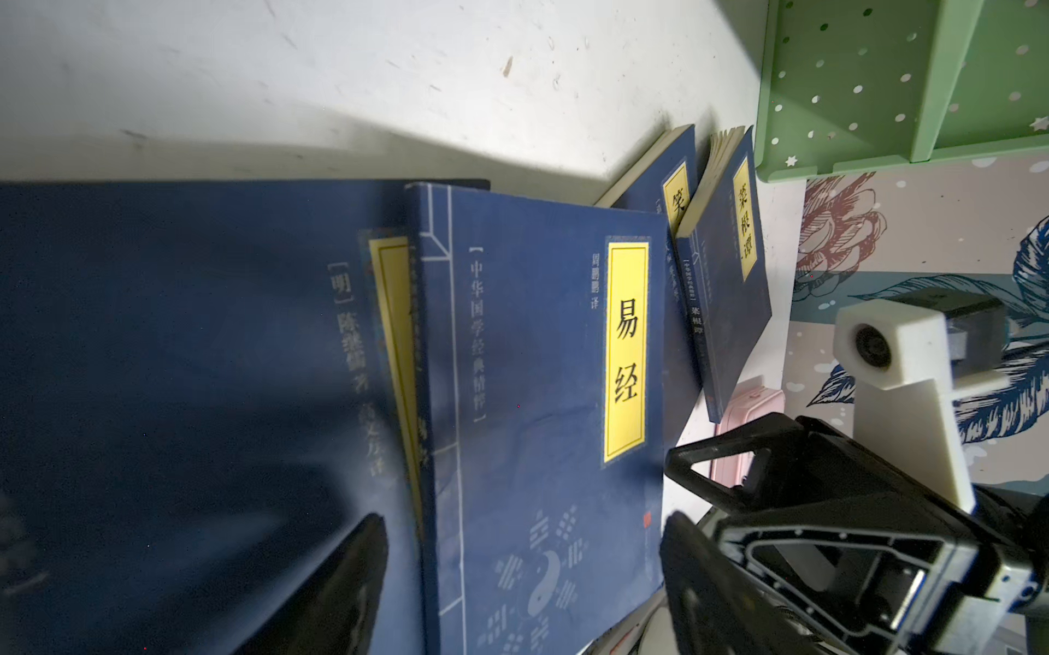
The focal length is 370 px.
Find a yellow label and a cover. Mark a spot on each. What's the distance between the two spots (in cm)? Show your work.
Yellow label: at (628, 255), depth ≈ 16.2 cm
Cover: at (541, 333), depth ≈ 12.8 cm
Gap in the image plane ≈ 5.0 cm
Depth gap = 16.2 - 12.8 = 3.4 cm
Straight-line distance = √(gap in the image plane² + depth gap²) = √(5.0² + 3.4²) = 6.0 cm
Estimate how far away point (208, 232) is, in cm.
7.4
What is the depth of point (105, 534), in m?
0.07
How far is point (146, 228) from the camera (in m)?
0.07
